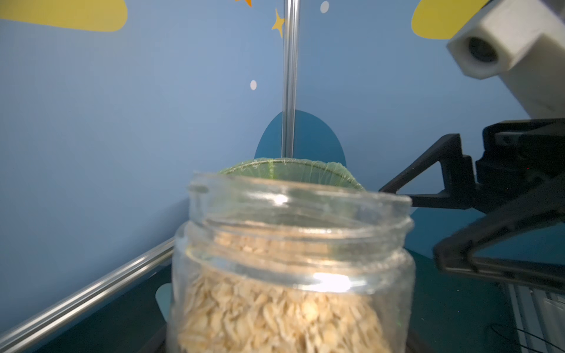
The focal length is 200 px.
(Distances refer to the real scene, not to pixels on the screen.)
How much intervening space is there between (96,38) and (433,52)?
65.0cm

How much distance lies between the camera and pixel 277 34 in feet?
1.858

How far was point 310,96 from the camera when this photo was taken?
25.13 inches

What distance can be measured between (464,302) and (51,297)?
2.862ft

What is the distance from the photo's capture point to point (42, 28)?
0.854 ft

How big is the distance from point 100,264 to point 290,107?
63.5cm

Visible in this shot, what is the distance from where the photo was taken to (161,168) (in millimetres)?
444

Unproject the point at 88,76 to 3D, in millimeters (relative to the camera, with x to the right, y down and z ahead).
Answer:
(-296, -167, 307)

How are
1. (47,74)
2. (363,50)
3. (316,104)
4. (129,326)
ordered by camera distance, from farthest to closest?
(316,104)
(363,50)
(129,326)
(47,74)

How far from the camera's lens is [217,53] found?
45.9cm

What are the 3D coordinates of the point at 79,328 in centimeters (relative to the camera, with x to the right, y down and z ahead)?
(-39.4, 25.3, 38.7)

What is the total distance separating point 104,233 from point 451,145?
0.558 m

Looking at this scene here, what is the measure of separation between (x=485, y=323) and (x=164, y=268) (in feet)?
2.502

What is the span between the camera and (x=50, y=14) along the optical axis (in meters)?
0.262

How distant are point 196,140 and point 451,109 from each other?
613mm

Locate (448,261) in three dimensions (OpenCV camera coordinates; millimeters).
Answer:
(90, 35, 104)

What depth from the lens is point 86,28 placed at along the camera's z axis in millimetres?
291

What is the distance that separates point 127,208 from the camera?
0.414m

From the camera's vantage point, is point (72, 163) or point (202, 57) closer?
point (72, 163)

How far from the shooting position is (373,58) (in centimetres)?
51.2

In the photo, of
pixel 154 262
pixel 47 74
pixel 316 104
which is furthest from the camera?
pixel 316 104

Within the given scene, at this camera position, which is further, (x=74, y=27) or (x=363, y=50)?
(x=363, y=50)
